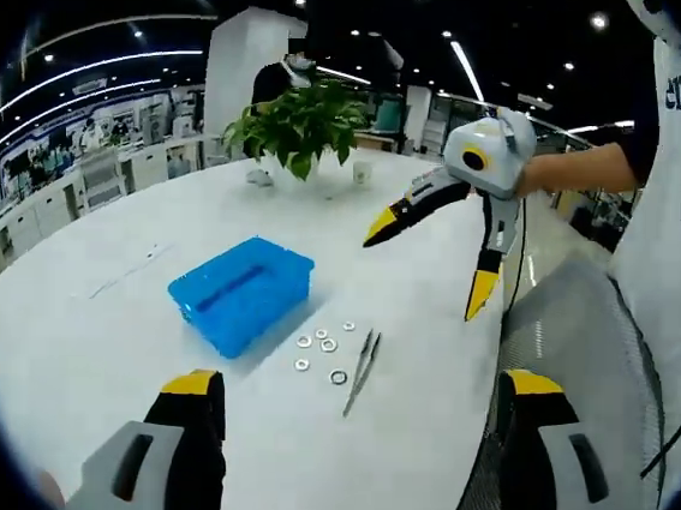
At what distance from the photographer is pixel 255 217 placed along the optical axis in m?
0.635

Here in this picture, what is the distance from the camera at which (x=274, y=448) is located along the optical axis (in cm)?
17.6

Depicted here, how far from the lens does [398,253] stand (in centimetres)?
52.6

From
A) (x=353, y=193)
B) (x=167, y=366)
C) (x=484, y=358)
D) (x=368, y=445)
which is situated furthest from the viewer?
(x=353, y=193)

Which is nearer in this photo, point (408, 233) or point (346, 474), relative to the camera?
point (346, 474)

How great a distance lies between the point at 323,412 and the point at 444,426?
0.419ft

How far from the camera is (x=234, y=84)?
2.696 m

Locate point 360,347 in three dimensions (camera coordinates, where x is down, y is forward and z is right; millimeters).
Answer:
(115, 300, 24)

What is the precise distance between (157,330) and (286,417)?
217mm

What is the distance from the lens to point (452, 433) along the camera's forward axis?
0.630 ft

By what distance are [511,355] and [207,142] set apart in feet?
11.668

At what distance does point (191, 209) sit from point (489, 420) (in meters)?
0.842

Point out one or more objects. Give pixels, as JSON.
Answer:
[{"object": "container", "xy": [243, 292]}, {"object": "mesh chair", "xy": [559, 370]}]

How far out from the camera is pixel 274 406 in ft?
0.713

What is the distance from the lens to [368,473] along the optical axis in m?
0.160

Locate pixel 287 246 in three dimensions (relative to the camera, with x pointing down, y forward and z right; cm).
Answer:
(-1.7, 51.0, -10.8)

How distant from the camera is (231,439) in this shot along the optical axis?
0.175 meters

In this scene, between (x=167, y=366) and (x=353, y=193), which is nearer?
(x=167, y=366)
